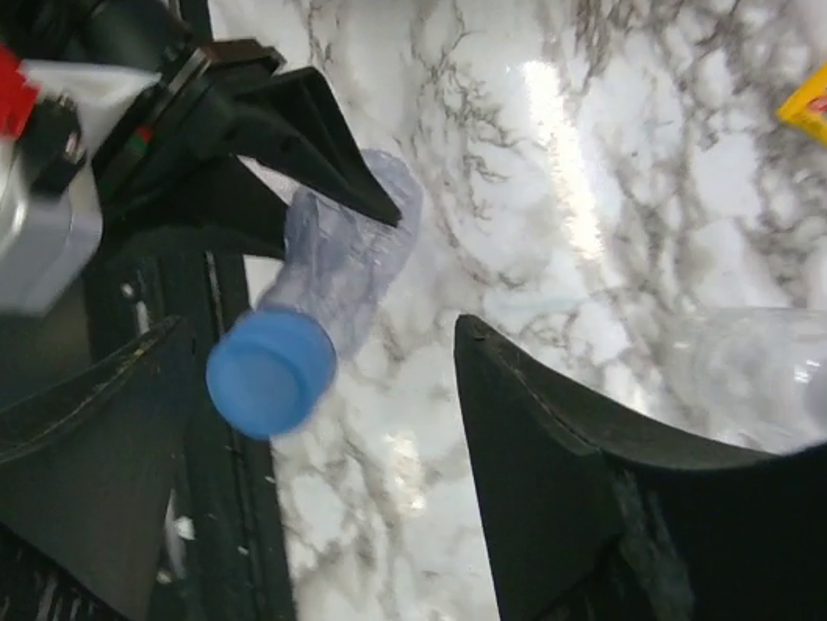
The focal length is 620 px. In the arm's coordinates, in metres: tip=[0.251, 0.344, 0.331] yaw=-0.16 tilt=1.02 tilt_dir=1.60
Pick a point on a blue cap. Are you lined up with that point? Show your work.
Blue cap: at (272, 366)
Going straight down, the gripper lands at: (467, 326)
Offset right in the image ≈ -0.017 m
Offset up in the image ≈ -0.010 m
Image right, in the arm's axes = (cos(yaw), sin(yaw)) = (cos(-0.16), sin(-0.16)) = (0.987, -0.159)
Image up, in the arm's axes = (-sin(yaw), cos(yaw)) = (0.159, 0.987)
Move = offset right × image right + offset up × image up = -0.017 × (0.987, -0.159) + (-0.010) × (0.159, 0.987) = (-0.018, -0.007) m
Goal = tip + move = (0.251, 0.344) + (-0.018, -0.007) = (0.233, 0.337) m
Length of the move = √((-0.018)² + (-0.007)²) = 0.019 m
Lined up (within 0.02 m)? 0.019 < 0.02, so yes
